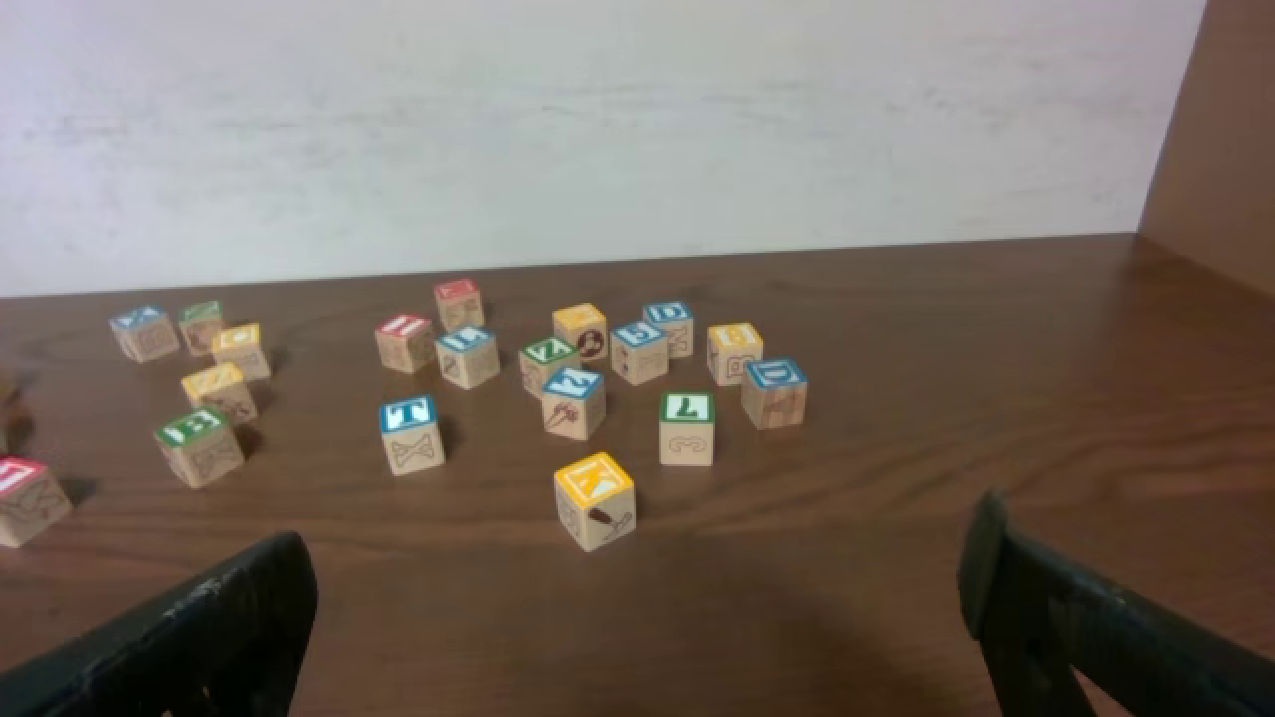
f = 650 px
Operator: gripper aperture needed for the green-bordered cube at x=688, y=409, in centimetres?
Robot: 2.9 cm
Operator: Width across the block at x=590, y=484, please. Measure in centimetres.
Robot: 3.9 cm
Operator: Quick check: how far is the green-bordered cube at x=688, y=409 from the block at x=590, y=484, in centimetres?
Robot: 7.7 cm
